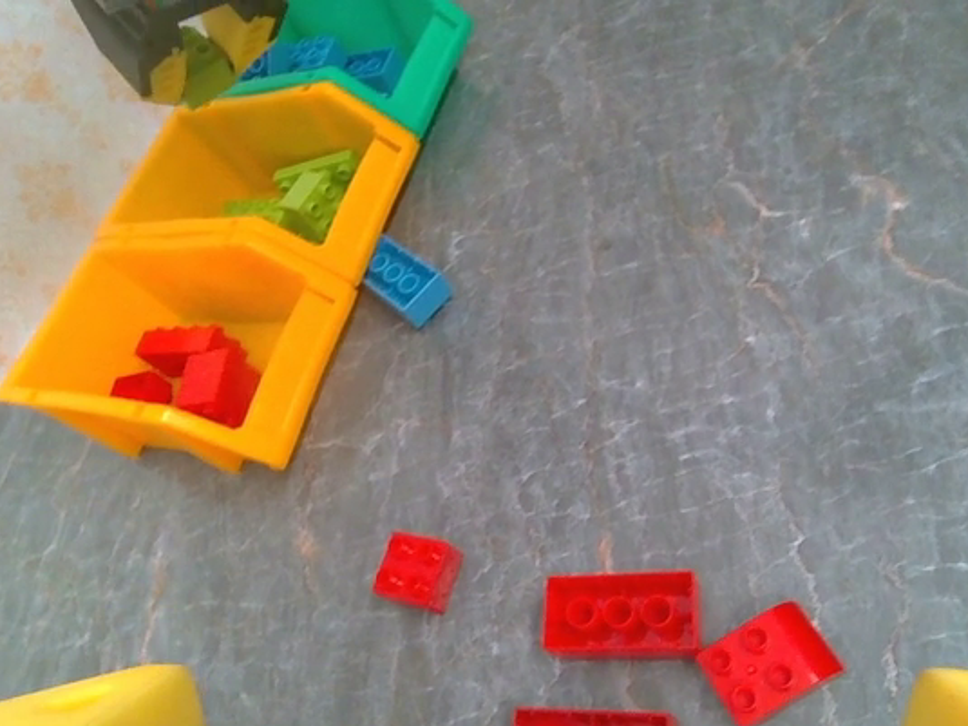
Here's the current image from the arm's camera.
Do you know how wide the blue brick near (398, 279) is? 3.2 cm.
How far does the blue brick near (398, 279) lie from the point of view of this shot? 42.9 cm.
